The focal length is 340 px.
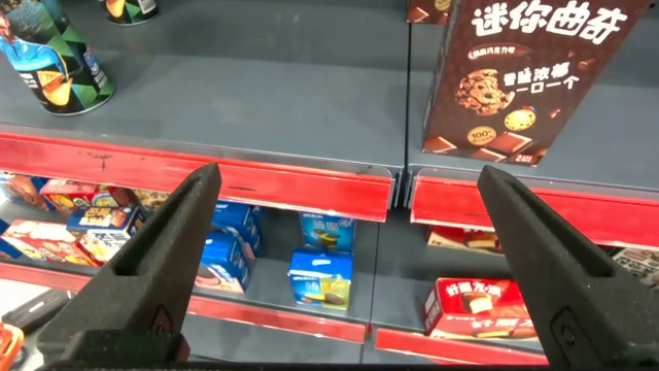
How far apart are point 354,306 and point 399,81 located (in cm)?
40.4

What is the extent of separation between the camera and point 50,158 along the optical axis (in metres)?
0.326

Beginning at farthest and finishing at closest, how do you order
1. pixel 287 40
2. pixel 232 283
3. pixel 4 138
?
pixel 232 283 > pixel 287 40 > pixel 4 138

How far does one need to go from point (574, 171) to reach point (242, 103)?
11.82 inches

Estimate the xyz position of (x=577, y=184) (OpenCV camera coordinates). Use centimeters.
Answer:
(19.0, 0.1, 25.7)

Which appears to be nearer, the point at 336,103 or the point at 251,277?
the point at 336,103

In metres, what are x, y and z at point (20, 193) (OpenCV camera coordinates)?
(-0.666, 0.020, 0.710)

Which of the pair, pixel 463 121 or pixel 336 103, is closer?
pixel 463 121

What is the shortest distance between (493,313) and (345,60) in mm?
412

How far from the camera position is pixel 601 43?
0.187m

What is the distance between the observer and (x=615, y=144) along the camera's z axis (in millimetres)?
281

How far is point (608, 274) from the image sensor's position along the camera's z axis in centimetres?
7.9

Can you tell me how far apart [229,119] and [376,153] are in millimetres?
146

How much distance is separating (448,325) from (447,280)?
0.219ft

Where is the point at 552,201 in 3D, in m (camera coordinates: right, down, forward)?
(0.174, 0.014, 0.261)

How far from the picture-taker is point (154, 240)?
87 millimetres

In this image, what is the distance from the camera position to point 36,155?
12.87 inches

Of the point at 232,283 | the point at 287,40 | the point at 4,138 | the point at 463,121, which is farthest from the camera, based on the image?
the point at 232,283

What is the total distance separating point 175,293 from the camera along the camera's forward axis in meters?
0.087

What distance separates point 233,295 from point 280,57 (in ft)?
1.366

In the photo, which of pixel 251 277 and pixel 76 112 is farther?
pixel 251 277

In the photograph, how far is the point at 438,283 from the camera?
521 mm

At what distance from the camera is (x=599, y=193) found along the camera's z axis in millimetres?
256
